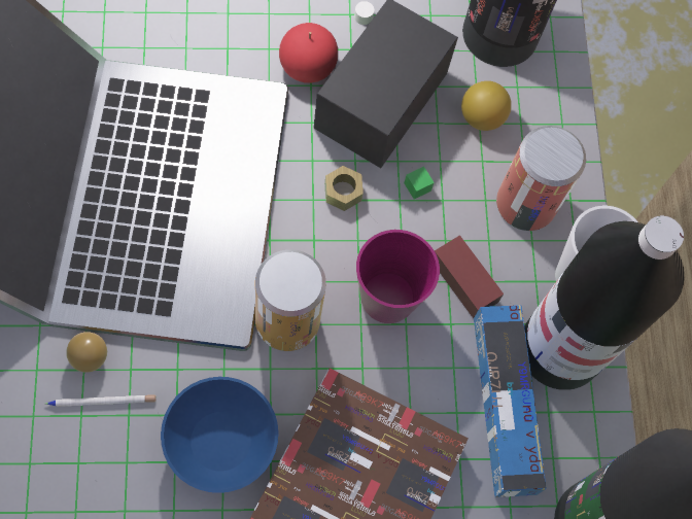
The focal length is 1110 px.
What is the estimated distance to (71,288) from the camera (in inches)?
43.93

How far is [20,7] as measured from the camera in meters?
1.098

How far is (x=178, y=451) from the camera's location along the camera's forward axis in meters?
1.062

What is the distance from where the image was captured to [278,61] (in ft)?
4.078

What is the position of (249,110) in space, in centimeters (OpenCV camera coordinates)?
(-10.5, -16.2, 120.5)

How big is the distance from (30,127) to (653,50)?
1626mm

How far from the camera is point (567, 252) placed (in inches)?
43.15

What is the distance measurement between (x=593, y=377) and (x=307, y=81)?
438 mm

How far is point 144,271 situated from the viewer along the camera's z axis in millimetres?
1128

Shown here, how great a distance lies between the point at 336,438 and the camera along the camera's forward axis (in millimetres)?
1065

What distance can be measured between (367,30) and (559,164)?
10.08 inches

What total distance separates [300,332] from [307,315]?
4.5cm

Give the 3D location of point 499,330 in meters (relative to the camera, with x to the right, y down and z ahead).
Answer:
(0.153, 0.070, 1.106)

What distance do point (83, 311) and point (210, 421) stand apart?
6.73 inches

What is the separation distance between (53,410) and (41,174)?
237 millimetres

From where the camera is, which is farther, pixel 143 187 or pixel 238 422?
pixel 143 187

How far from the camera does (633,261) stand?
0.880 m

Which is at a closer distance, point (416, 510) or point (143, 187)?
point (416, 510)

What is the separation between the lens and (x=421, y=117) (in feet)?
4.037

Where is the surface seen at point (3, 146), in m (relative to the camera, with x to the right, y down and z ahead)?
(-0.332, -0.109, 1.064)
